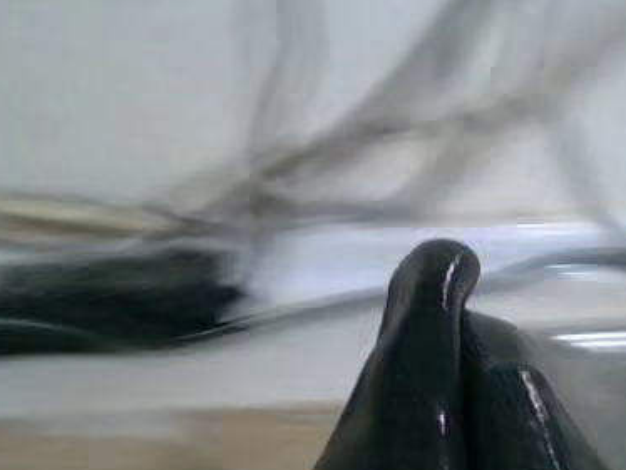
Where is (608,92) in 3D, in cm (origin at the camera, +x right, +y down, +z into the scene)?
(18.9, -9.1, 42.0)

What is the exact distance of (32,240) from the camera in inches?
17.63

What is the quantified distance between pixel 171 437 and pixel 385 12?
0.879ft

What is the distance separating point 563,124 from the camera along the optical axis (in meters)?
0.429

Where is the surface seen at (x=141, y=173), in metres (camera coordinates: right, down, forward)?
(-0.107, -0.038, 0.440)

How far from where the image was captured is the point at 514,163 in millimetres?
438

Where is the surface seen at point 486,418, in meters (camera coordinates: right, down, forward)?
(0.018, 0.019, 0.066)

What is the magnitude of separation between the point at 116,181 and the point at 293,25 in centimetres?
14.7

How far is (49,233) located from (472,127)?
0.278 meters

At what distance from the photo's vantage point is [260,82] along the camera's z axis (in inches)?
16.59

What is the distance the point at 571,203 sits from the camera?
0.445 meters

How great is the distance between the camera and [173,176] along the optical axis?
0.439 m

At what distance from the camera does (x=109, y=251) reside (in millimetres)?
422

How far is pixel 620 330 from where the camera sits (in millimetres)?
374

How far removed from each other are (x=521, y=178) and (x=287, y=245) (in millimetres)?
161

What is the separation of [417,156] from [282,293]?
0.408 ft

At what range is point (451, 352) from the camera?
7.5 centimetres

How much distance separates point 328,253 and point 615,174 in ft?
0.653
